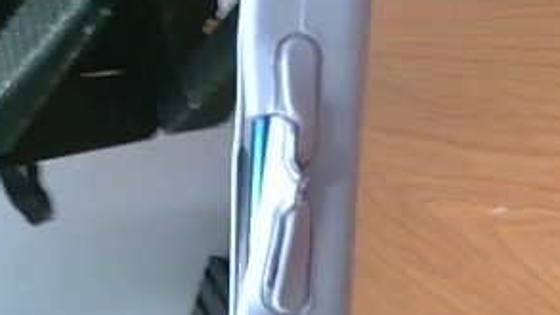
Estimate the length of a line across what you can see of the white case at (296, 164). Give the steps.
Actual size ≈ 1.1 cm
Opposite edges: (238, 161), (356, 169)
Apparent size = sqrt((356 - 238)^2 + (169 - 161)^2) = 118 px
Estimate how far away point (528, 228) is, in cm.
31.7
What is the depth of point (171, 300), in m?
0.761
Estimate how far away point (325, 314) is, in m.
0.071
